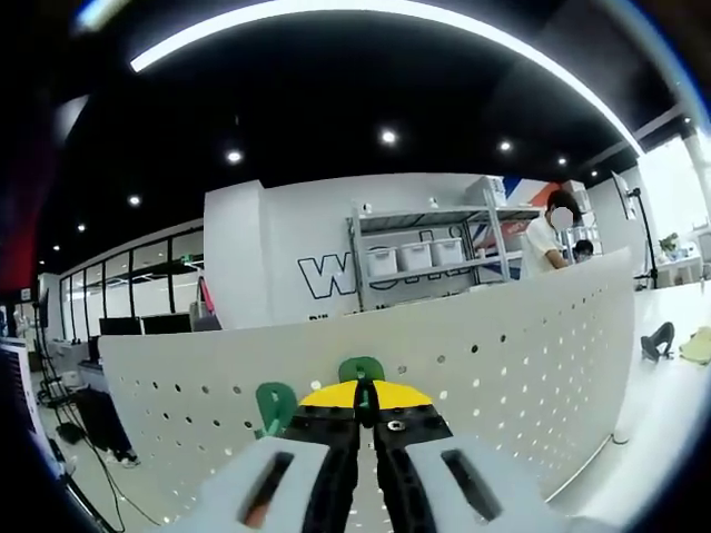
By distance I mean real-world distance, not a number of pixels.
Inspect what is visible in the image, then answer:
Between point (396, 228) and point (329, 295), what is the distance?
41.27 inches

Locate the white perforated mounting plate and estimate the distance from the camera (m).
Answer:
(501, 355), 0.136 m

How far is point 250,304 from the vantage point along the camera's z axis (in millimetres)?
2185

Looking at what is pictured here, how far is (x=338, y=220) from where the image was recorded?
266.9 cm

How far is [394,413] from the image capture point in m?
0.07

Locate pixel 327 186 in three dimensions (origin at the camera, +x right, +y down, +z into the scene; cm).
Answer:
(-34.1, -97.4, 273.7)

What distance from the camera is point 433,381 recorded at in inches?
5.10

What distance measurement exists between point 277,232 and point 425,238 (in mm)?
1743

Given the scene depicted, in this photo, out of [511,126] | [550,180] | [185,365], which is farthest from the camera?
[550,180]

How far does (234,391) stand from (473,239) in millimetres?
3095

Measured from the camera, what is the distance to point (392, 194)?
2793 millimetres

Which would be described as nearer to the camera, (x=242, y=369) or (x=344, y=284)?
(x=242, y=369)

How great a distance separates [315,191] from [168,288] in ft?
8.77

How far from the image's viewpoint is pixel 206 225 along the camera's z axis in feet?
7.37

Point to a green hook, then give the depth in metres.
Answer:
[361,371], 0.122 metres

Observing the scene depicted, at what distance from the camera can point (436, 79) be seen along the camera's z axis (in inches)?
67.93

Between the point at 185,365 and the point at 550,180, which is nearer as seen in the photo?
the point at 185,365

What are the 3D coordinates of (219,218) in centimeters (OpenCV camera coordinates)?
(-151.3, -53.8, 227.3)

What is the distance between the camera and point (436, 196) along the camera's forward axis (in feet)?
9.35
